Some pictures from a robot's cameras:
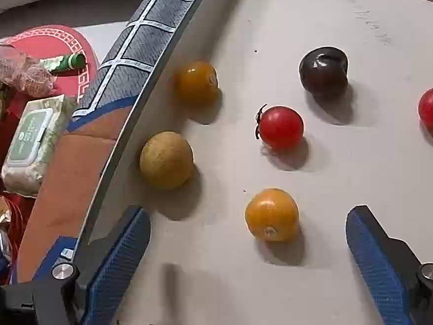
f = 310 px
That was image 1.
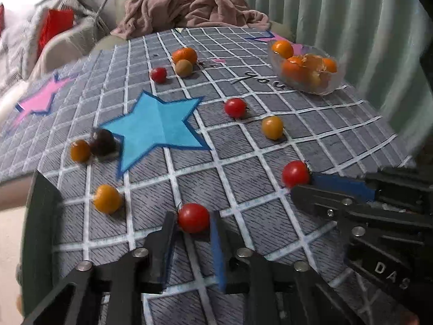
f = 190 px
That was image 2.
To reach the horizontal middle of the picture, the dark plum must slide right.
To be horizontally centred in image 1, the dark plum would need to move left.
